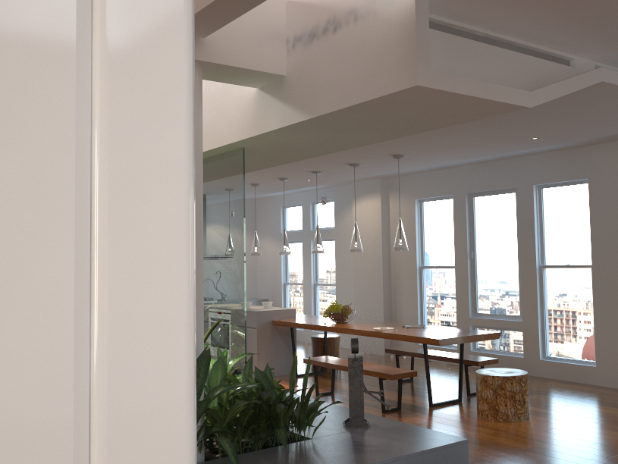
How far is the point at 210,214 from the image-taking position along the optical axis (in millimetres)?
5220

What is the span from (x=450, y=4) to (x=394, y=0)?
28 cm

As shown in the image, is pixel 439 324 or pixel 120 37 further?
pixel 439 324

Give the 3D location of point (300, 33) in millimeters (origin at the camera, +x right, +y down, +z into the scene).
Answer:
(-50, -1182, 3984)

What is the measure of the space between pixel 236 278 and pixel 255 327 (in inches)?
146

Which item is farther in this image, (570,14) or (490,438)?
(490,438)

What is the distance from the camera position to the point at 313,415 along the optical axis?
4.00m

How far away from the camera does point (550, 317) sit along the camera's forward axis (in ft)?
26.5

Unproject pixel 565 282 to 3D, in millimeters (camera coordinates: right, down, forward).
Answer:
(3040, 598, 7932)

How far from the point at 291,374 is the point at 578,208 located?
16.6ft

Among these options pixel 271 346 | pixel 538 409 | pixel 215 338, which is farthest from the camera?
pixel 271 346

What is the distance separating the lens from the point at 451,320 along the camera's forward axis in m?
9.38

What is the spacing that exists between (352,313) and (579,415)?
2.76m

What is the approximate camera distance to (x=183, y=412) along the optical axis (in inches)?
7.6

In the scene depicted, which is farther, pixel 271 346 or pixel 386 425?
pixel 271 346

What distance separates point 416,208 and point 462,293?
1.48 m

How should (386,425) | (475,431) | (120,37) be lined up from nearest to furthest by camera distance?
(120,37) < (386,425) < (475,431)

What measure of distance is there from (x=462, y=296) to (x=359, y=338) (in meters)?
2.19

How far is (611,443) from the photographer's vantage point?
5158 mm

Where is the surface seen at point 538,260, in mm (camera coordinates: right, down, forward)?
(2818, 349, 8202)

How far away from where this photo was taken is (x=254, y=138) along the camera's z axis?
4493 mm

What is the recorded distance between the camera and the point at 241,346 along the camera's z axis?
4800 millimetres

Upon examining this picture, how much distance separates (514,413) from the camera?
5.91m
